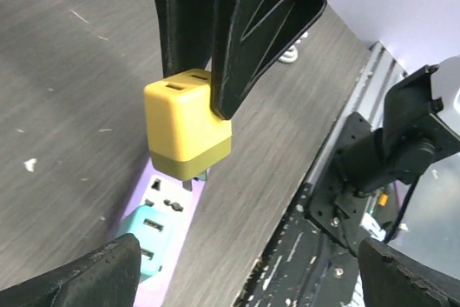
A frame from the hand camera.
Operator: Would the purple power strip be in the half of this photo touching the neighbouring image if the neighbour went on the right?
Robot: No
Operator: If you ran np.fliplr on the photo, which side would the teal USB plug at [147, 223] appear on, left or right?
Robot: Right
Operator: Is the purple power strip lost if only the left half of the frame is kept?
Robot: No
